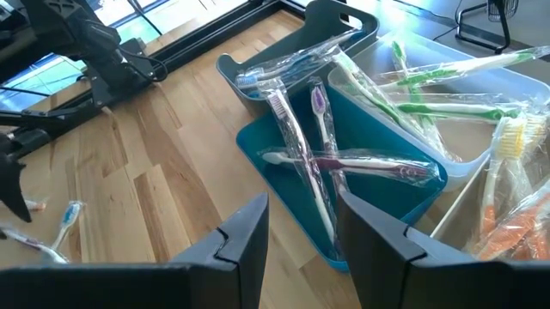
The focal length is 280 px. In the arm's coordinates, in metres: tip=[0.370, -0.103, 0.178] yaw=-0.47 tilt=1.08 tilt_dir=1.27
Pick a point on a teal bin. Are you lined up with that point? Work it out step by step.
Teal bin: pixel (257, 141)
Going straight down, the gripper lands at: (353, 304)
Offset right in the picture ≈ -0.080 m
Offset up in the picture ≈ 0.168 m
Picture right, in the arm's axes = (cos(yaw), sin(yaw)) = (cos(-0.47), sin(-0.47)) = (0.892, -0.453)
Picture up, in the arm's axes = (-sin(yaw), cos(yaw)) = (0.453, 0.892)
Move = offset right * picture right + offset up * picture up = -0.080 * (0.892, -0.453) + 0.168 * (0.453, 0.892) = (0.005, 0.186) m
New position = tip + move = (0.370, -0.103) + (0.005, 0.186) = (0.375, 0.083) m
Distance to move = sqrt(0.005^2 + 0.186^2) = 0.186 m
Lined up (within 0.02 m)? 0.186 >= 0.02, so no
